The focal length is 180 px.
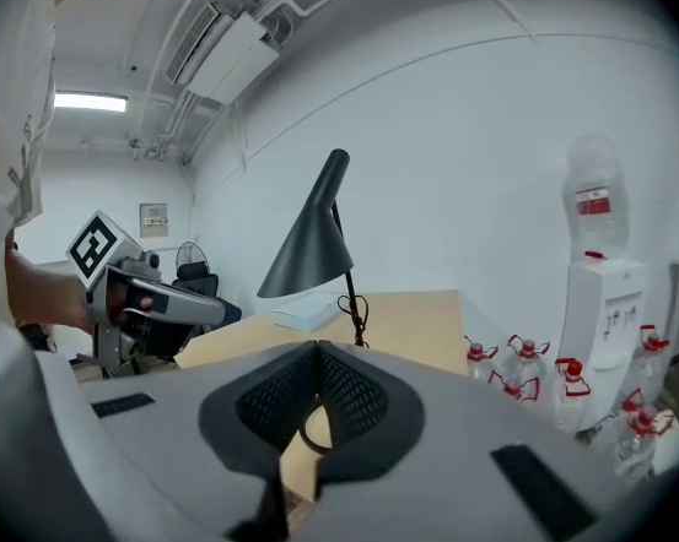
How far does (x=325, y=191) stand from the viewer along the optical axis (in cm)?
29.6

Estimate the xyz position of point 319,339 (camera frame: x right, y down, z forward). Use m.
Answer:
(-0.067, 0.243, 0.642)

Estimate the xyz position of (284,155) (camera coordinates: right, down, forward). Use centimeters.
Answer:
(-44.4, -94.8, 129.8)

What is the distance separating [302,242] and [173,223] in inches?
127.77

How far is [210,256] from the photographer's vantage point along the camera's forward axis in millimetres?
2273

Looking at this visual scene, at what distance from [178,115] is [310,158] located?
2.055 m

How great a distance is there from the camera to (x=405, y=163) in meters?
0.902

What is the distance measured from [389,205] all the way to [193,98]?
2.482m

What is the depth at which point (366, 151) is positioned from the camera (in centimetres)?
99.1

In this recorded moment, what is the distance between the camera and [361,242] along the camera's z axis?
1131 mm

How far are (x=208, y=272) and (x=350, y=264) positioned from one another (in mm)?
1875

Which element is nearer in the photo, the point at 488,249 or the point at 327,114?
the point at 488,249

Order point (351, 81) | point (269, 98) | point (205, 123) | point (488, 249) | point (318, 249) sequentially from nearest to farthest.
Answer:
point (318, 249) < point (488, 249) < point (351, 81) < point (269, 98) < point (205, 123)

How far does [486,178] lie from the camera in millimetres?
717

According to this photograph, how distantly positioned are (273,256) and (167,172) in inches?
103.51

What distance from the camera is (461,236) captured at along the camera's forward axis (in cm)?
85.0

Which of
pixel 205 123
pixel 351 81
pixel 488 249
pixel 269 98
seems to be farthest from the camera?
pixel 205 123

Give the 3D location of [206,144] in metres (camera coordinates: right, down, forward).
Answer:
(-1.943, -1.849, 1.953)

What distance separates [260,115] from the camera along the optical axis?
1.354m

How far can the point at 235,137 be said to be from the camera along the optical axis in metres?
1.584

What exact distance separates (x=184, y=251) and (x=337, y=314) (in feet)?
7.905

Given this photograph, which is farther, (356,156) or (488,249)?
(356,156)

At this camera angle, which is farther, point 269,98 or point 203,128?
point 203,128
